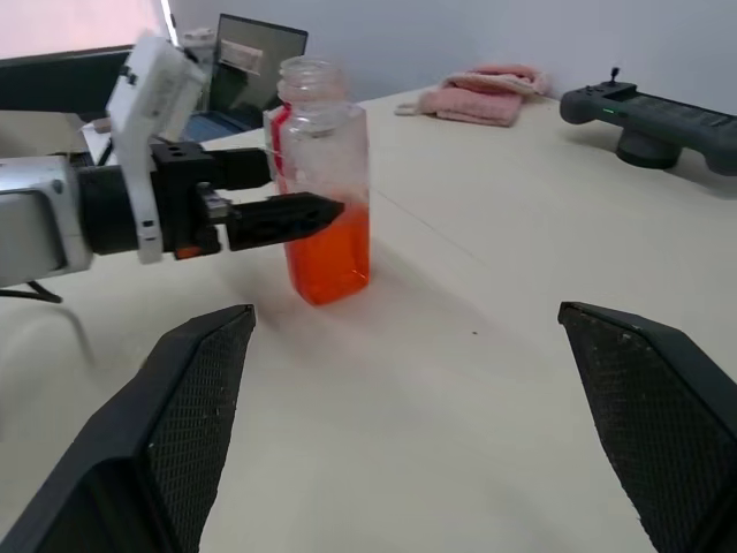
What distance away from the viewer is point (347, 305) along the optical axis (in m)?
0.322

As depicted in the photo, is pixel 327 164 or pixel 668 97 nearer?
pixel 327 164

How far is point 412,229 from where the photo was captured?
1.320 feet

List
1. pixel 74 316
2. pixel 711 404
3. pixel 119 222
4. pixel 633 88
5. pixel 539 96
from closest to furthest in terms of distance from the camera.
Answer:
pixel 711 404 < pixel 119 222 < pixel 74 316 < pixel 633 88 < pixel 539 96

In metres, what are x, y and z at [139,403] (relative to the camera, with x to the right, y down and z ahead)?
(-0.031, 0.018, 0.064)

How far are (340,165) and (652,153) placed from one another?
389mm

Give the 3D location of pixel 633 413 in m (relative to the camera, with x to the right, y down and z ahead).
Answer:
(0.046, 0.023, 0.076)

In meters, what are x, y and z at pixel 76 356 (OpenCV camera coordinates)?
(-0.182, 0.053, 0.286)

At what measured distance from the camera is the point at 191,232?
260mm

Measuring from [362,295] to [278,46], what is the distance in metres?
0.750

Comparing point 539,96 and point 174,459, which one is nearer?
point 174,459

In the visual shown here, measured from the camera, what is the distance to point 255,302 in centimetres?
32.6

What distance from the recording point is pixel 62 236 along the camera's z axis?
0.228 metres

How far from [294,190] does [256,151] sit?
45 millimetres

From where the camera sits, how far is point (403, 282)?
1.123 feet

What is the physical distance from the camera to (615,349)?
81mm

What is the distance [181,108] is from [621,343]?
249 millimetres

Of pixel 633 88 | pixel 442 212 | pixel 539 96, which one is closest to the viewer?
pixel 442 212

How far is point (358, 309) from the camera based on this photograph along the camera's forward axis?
0.320 m

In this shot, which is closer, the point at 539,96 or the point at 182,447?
the point at 182,447

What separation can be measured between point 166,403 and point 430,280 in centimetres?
29.2

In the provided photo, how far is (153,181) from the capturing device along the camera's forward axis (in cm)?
23.9

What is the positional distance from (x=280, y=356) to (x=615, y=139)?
0.514 metres
